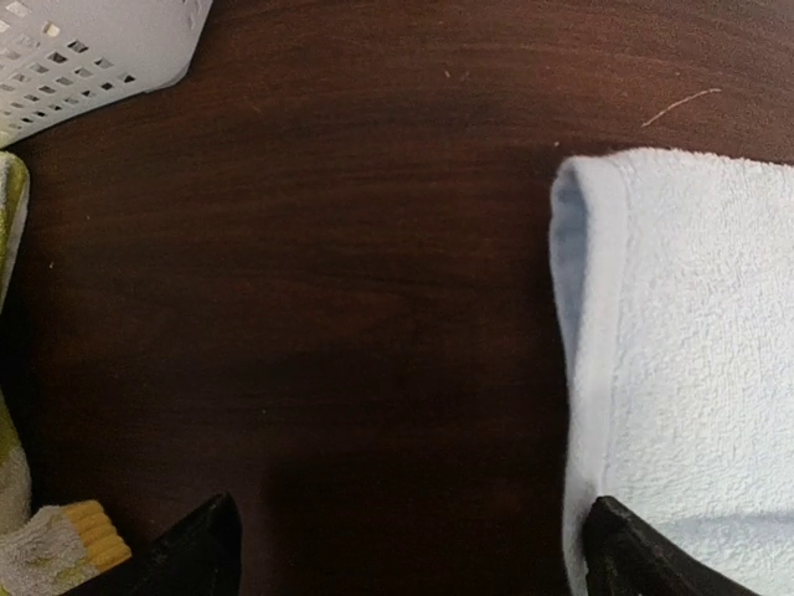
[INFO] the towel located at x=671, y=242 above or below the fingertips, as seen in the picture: above
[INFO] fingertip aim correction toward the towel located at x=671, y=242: right: 0.078 m / up: 0.061 m
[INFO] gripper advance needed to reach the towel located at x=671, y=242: 0.044 m
